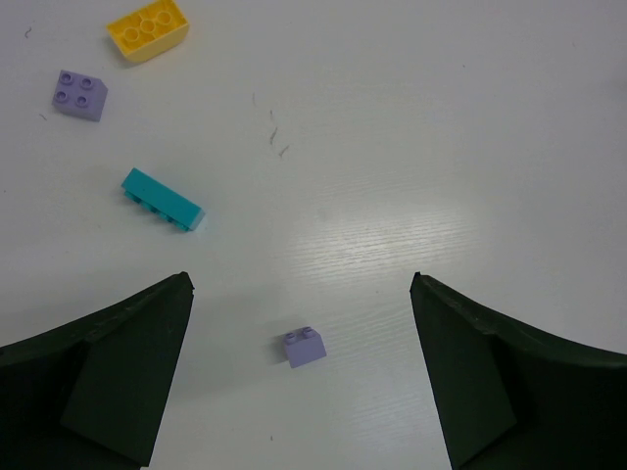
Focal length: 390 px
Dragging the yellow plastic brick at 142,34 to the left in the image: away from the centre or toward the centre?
Away from the centre
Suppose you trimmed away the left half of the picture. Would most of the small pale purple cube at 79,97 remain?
No
